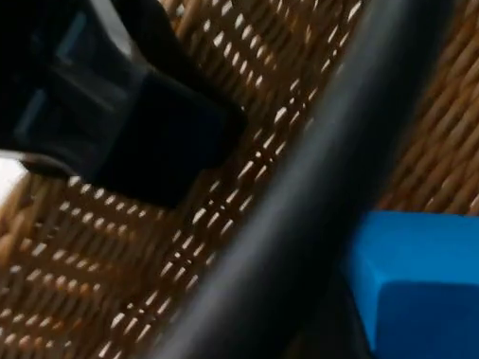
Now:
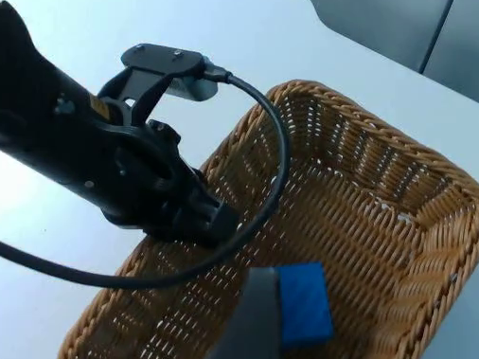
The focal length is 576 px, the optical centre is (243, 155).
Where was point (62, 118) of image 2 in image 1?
moved
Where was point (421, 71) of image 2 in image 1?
out of view
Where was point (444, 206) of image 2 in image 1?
out of view
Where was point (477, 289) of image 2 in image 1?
out of view
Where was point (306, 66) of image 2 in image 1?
out of view
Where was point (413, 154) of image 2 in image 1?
out of view
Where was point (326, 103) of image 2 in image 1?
out of view
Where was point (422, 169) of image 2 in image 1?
out of view
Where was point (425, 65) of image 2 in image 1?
out of view
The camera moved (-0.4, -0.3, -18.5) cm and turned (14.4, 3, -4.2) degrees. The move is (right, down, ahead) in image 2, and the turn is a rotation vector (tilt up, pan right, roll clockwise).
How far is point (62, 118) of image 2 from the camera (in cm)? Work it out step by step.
In image 1: it moved, so can't triangulate
Depth by eye ~ 27.5 cm
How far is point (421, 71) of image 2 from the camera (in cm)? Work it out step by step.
In image 1: out of view, so can't triangulate
Depth by eye ~ 68.7 cm
